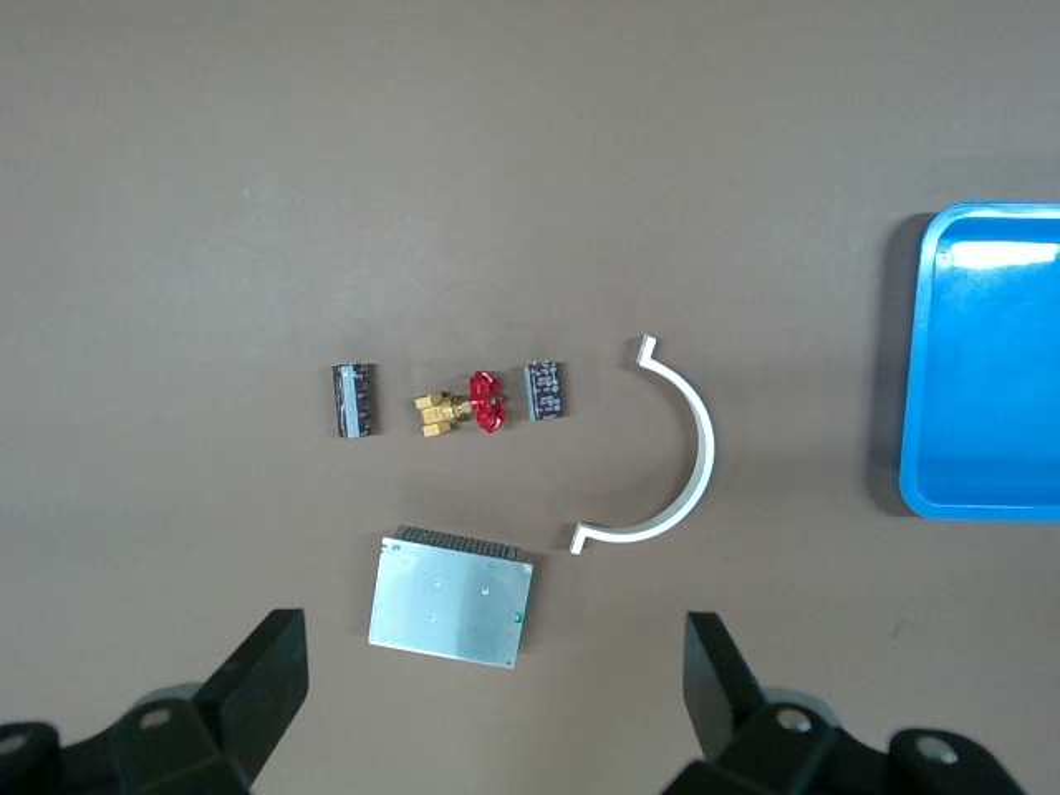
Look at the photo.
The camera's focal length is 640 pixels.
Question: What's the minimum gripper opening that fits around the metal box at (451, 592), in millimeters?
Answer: 128 millimeters

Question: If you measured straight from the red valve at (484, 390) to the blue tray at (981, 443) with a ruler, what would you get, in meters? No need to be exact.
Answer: 0.44 meters

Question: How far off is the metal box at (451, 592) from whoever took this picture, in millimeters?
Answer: 546 millimeters

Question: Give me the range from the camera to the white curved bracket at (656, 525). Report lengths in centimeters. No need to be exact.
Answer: 55 centimeters

